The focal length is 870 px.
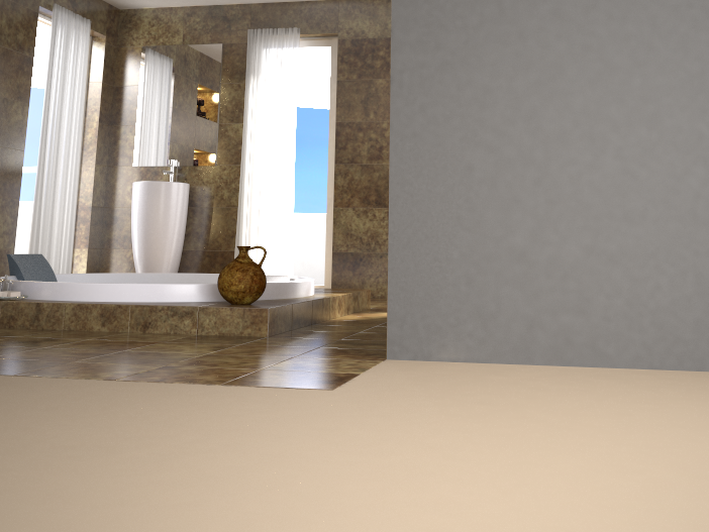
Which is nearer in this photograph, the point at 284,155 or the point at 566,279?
the point at 566,279

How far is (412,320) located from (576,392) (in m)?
0.81

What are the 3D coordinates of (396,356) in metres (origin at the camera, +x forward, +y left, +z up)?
(3.29, -0.15, -0.31)

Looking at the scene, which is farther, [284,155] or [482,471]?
[284,155]

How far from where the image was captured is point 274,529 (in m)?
1.36

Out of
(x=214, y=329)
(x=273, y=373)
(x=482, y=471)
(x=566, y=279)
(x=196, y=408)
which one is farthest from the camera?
(x=214, y=329)

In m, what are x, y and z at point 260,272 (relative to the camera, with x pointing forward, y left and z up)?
(4.26, 0.44, -0.02)

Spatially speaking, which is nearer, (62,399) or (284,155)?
(62,399)

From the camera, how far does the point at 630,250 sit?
3.08m

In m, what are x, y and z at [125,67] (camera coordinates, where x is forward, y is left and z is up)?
(7.75, 2.06, 1.76)

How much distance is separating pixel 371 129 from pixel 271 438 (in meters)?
5.46

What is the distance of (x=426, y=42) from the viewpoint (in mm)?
3241

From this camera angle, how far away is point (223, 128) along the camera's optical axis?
753 cm

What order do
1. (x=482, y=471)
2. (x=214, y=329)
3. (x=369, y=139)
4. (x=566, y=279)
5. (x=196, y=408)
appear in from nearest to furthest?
(x=482, y=471)
(x=196, y=408)
(x=566, y=279)
(x=214, y=329)
(x=369, y=139)

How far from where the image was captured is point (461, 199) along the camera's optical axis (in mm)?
3222

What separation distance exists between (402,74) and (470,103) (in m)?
0.29

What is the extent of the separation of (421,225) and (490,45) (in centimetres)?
72

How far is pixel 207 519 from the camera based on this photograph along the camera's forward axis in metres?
1.41

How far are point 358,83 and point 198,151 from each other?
4.96 feet

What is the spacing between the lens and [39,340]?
3.84m

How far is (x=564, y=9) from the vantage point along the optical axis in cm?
311

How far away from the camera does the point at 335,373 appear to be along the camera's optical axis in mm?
2936

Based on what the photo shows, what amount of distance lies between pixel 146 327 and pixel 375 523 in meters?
2.98
